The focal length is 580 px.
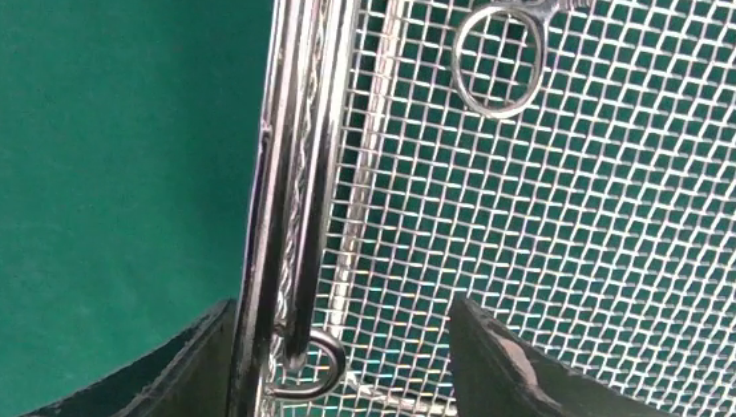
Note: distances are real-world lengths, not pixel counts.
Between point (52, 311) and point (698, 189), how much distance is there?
197mm

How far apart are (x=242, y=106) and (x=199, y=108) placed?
0.011m

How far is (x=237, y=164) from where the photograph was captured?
0.526ft

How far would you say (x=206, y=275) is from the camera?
0.565ft

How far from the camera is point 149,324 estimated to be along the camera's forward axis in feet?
0.583

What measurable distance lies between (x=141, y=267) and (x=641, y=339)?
6.22 inches

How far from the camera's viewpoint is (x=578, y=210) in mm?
166

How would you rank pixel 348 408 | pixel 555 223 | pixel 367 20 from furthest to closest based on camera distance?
1. pixel 348 408
2. pixel 555 223
3. pixel 367 20

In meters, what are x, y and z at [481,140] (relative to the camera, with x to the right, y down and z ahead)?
(0.031, -0.019, 0.159)

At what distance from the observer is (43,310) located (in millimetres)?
175

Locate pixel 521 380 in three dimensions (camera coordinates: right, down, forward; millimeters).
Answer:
(24, 27, 90)

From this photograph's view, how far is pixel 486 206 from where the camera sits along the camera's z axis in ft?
0.543

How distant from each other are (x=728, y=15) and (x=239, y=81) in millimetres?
127

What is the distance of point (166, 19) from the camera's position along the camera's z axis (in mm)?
146

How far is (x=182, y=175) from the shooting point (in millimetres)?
161

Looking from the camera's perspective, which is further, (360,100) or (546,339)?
(546,339)

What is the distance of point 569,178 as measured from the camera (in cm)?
16.4

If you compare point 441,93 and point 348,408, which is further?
point 348,408

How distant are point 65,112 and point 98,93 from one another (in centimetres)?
1.1

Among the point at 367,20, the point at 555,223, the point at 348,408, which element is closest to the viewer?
the point at 367,20

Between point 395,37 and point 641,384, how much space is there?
137 mm

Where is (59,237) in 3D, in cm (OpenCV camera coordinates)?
(-9.1, 0.8, 16.6)
